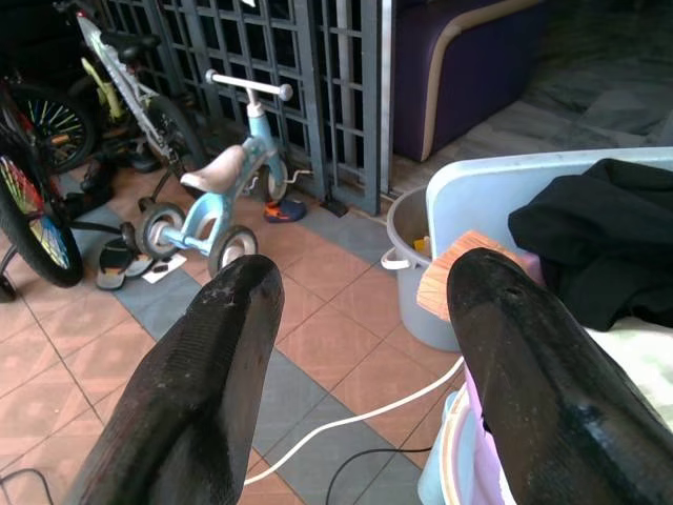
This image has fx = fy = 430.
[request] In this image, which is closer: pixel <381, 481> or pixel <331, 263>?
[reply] Pixel <381, 481>
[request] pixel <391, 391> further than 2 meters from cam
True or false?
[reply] False
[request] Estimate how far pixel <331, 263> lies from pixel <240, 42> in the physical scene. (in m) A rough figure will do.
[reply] About 0.8 meters
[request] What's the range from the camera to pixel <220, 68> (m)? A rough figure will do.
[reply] About 1.5 meters
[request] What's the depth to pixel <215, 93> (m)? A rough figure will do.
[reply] About 1.6 meters
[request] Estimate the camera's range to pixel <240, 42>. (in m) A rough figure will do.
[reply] About 1.4 meters
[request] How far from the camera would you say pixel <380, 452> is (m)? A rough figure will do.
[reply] About 0.9 meters
